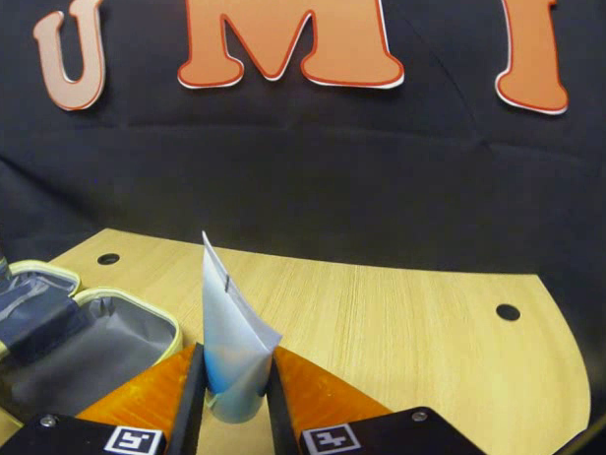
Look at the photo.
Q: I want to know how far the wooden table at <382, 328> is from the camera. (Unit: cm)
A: about 49.5 centimetres
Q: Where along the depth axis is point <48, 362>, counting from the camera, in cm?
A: about 30.7 centimetres
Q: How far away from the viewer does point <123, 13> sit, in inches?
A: about 15.2 inches
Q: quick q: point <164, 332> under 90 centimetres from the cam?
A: yes
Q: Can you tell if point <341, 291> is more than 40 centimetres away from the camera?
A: yes
